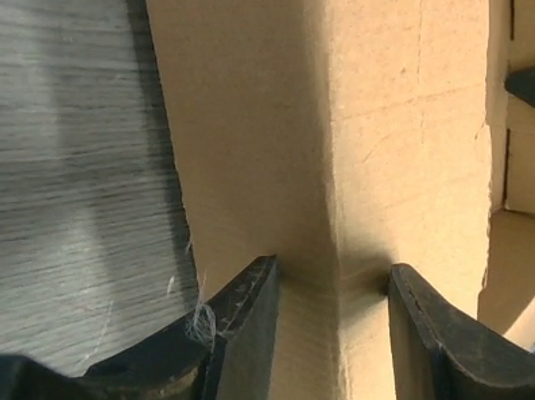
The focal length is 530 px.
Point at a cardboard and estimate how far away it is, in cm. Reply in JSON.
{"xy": [325, 77], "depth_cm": 12.0}
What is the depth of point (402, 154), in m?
0.145
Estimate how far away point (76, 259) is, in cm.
15.9
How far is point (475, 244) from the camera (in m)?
0.183
